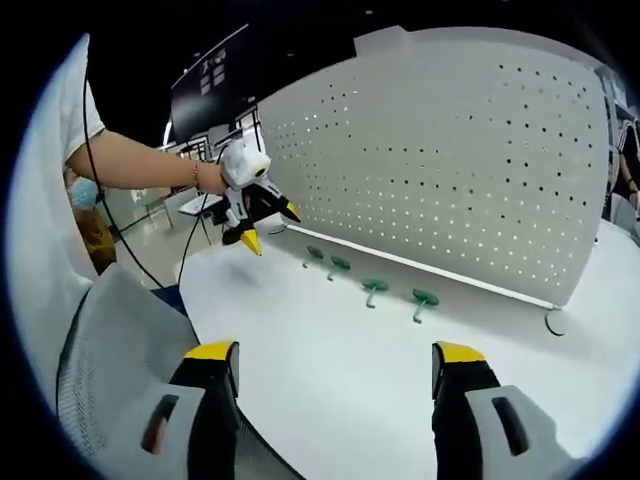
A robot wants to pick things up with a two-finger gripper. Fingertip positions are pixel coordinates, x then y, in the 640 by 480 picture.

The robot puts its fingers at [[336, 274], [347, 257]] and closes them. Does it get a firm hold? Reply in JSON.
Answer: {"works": true}

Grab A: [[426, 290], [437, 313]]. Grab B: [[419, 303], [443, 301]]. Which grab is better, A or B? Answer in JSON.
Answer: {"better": "A", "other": "slips"}

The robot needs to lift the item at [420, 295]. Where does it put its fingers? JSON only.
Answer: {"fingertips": [[401, 296], [448, 306]]}

